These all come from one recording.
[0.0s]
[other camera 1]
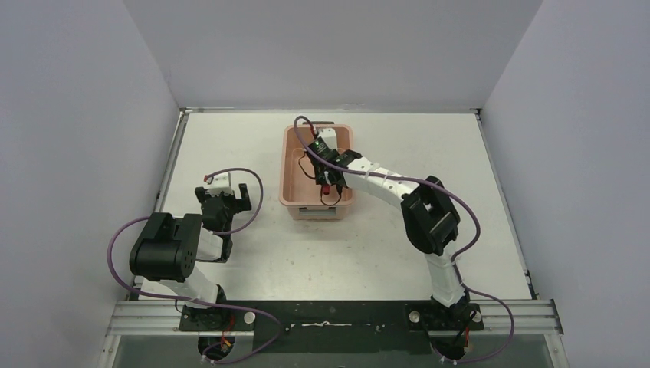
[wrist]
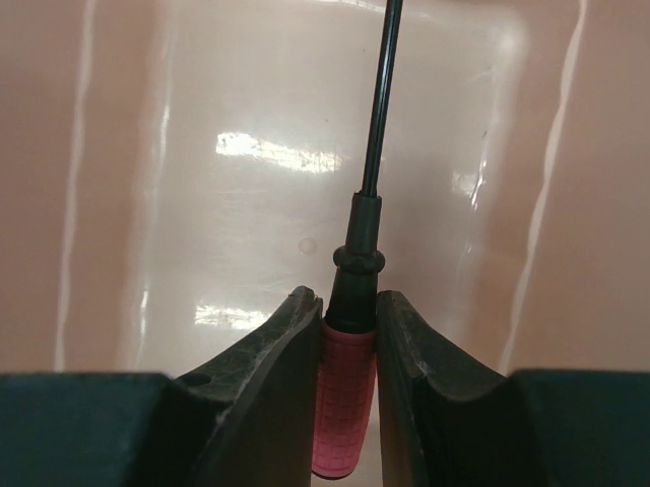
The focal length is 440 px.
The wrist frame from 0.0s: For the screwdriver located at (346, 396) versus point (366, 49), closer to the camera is the screwdriver located at (346, 396).
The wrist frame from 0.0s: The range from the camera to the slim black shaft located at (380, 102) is 12.3 cm.
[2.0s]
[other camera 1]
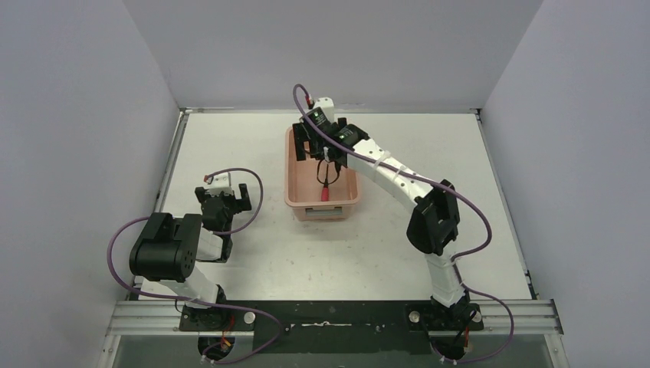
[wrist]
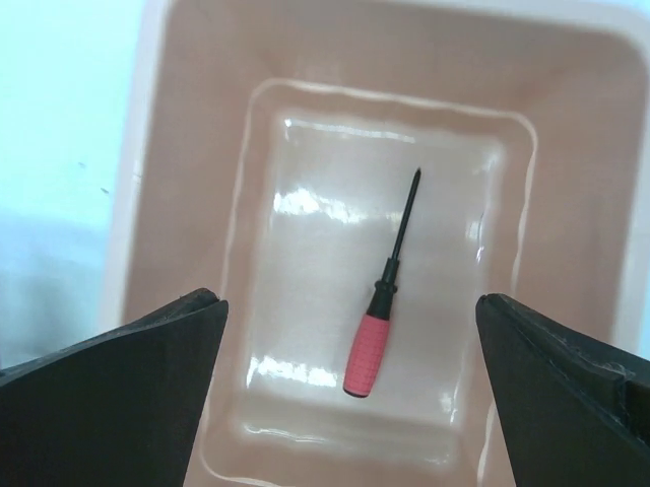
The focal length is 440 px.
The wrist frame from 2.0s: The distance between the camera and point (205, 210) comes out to 25.4 cm.
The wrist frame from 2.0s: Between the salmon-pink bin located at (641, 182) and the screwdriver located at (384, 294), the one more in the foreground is the salmon-pink bin.
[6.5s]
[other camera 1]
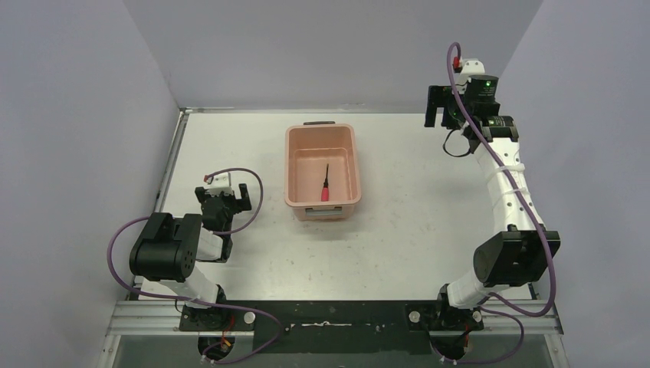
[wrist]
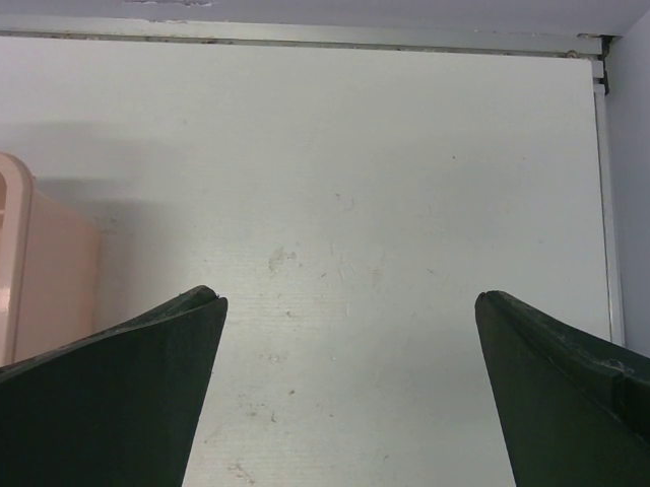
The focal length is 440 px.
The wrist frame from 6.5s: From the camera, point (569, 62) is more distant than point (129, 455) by 37.0 cm.
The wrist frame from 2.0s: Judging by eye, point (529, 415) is 10.0 cm from the camera.
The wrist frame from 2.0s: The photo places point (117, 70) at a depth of 32.7 cm.
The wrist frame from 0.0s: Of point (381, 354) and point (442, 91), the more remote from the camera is point (442, 91).
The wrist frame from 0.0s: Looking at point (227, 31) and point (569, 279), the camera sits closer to point (569, 279).
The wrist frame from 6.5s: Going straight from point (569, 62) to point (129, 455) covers 54.0 cm.
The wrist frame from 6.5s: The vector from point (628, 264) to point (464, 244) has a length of 18.0 cm.
